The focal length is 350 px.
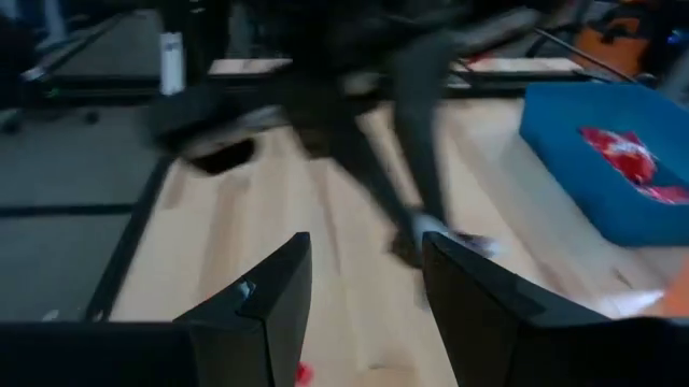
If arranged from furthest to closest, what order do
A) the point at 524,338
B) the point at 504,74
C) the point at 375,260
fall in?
the point at 504,74
the point at 375,260
the point at 524,338

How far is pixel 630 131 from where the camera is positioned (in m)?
0.508

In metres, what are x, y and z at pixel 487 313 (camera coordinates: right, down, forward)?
(0.030, 0.025, 0.071)

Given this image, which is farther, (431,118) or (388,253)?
(388,253)

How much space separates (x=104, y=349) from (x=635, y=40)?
3.177 m

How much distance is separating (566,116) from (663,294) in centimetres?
30.8

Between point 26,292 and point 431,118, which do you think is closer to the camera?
point 431,118

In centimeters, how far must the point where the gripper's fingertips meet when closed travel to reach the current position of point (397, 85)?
6.5

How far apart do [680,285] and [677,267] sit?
0.077 meters

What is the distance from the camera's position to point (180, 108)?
131 mm

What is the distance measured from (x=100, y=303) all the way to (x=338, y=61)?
270 millimetres

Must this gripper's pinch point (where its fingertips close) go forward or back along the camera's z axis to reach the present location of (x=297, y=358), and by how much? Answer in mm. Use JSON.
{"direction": "back", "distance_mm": 26}

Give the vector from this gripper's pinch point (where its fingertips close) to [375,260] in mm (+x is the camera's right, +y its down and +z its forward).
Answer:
(19, 46, 214)

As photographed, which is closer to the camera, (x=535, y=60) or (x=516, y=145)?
(x=516, y=145)

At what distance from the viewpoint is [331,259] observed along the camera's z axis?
1.055ft

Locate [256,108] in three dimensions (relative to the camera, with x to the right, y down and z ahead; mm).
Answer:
(-37, -36, 151)

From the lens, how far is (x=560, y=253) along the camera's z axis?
34.1 centimetres

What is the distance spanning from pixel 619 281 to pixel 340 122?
1.093 ft

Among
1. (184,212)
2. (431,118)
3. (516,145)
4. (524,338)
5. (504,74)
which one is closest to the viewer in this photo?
(524,338)

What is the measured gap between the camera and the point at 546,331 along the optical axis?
5.5cm

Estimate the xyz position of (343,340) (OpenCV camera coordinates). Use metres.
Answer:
(0.001, 0.113, 0.264)

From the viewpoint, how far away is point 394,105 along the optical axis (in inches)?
5.48

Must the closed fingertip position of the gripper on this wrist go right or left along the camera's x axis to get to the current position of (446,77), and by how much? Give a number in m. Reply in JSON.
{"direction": "right", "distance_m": 0.033}

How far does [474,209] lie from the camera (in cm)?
38.4

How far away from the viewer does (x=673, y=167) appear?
1.485ft

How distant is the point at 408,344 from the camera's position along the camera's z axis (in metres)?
0.264
